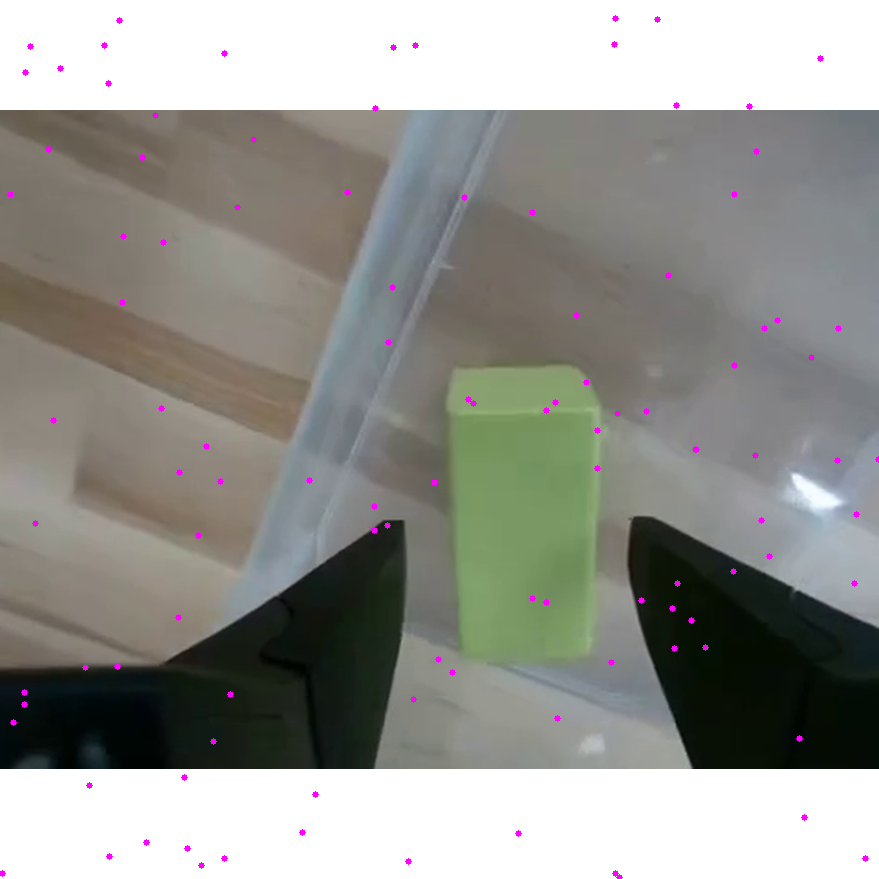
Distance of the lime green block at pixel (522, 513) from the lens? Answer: I'd estimate 4.9 inches.
